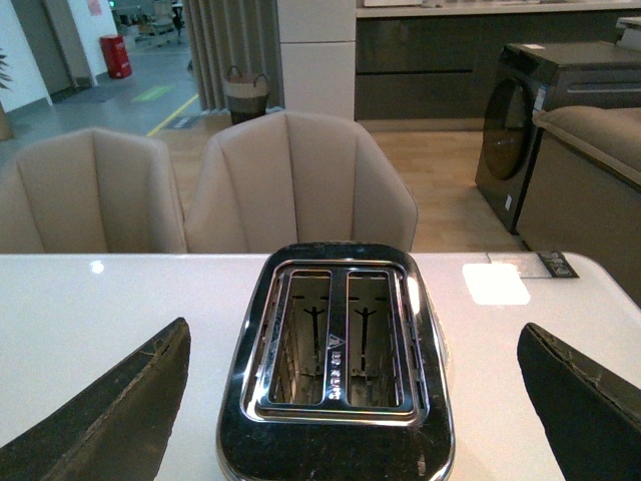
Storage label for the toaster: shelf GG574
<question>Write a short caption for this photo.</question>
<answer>Shiny toaster on a white table</answer>
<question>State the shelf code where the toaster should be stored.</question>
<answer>The toaster should go on shelf GG574.</answer>
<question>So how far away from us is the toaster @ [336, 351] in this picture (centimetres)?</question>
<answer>29.3 centimeters</answer>
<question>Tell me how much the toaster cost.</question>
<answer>I can't tell the toaster's price from the photo.</answer>
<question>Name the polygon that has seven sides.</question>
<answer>A heptagon</answer>
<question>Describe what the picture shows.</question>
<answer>A glossy black and chrome two-slot toaster sits on a white table between two dark gripper fingers, with beige chairs and a front-loading machine behind it.</answer>
